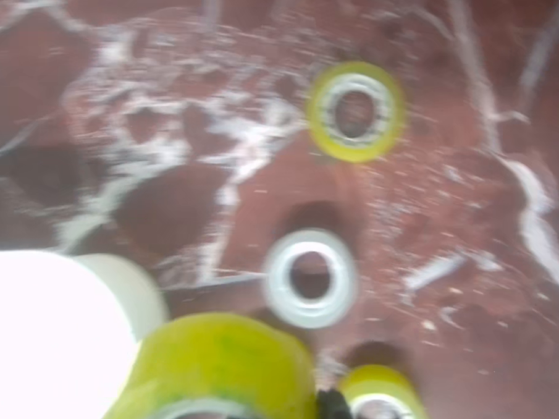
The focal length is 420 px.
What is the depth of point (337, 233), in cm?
23.2
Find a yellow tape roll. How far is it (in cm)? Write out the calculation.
Pixel: (354, 75)
Edge pixels: (306, 111), (405, 111)
Span in pixels = 405 − 306 = 99 px
True span ≈ 5.0 cm
Depth = focal length × true span ÷ span in pixels = 420 × 5.0 ÷ 99 = 21.2 cm
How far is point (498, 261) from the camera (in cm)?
21.9
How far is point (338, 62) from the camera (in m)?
0.234
